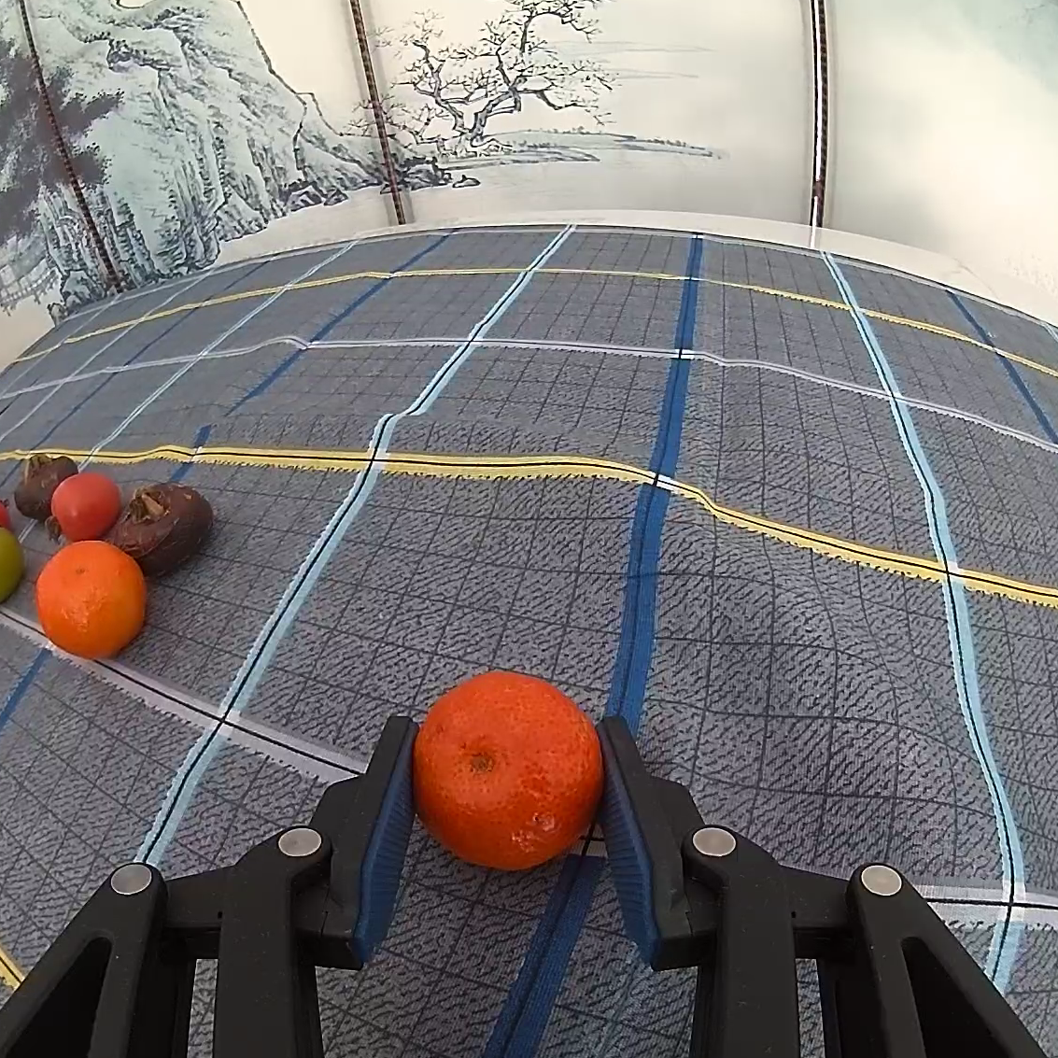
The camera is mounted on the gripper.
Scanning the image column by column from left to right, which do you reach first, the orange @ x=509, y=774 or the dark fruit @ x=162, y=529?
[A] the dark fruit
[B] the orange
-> A
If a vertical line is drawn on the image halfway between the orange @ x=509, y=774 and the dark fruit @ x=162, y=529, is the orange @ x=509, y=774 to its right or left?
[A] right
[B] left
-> A
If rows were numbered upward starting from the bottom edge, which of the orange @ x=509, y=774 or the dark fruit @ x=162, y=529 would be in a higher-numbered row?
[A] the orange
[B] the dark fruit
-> B
